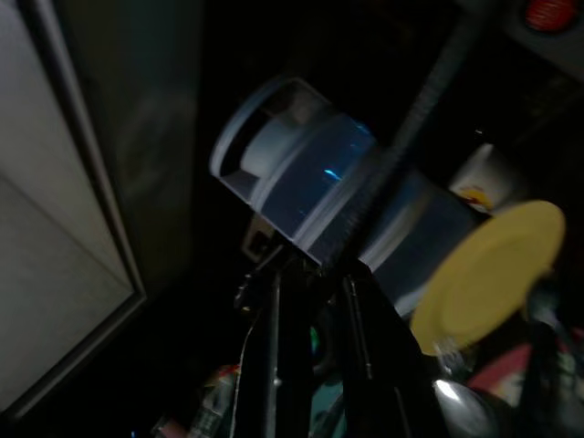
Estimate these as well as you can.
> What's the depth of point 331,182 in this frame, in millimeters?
595 millimeters.
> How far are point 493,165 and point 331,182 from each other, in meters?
0.234 meters.
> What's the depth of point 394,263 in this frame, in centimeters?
56.3 centimeters.
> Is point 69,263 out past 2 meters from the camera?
Nope.
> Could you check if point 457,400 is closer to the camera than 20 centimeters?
Nope.
